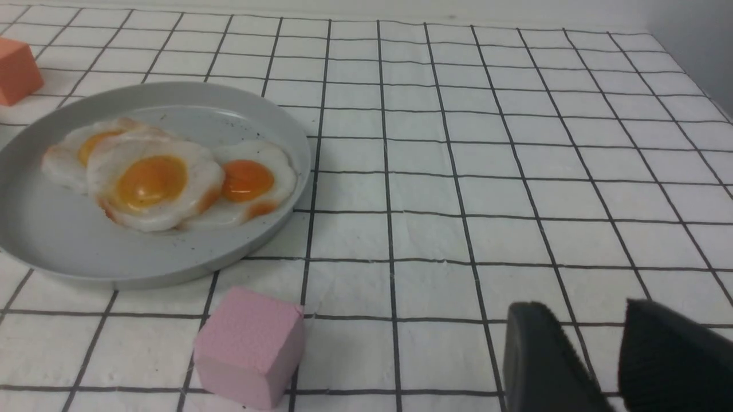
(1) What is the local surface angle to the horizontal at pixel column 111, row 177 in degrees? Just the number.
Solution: 11
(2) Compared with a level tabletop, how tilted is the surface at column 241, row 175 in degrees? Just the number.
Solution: 5
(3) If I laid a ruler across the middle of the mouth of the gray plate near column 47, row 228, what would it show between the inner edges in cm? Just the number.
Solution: 18.0
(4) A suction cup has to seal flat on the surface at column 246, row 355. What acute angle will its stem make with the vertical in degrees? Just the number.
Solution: 5
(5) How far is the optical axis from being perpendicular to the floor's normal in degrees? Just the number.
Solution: 43
